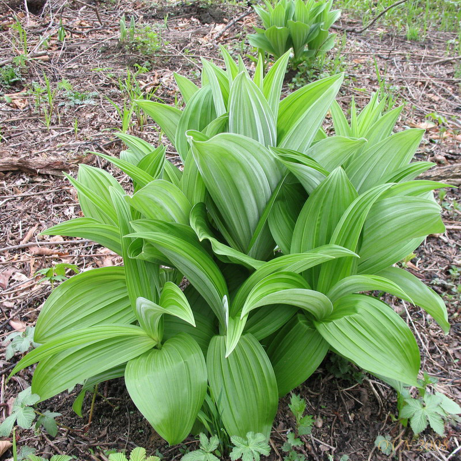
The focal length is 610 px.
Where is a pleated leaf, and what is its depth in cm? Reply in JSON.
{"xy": [237, 181], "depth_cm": 96.1}
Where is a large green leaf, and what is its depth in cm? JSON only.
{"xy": [79, 341], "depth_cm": 90.4}
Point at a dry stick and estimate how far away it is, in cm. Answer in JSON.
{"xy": [233, 22], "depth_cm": 270.0}
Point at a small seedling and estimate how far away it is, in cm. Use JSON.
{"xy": [56, 273], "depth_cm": 133.8}
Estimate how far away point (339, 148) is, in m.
1.02
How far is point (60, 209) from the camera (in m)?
1.63
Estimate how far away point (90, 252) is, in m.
1.50
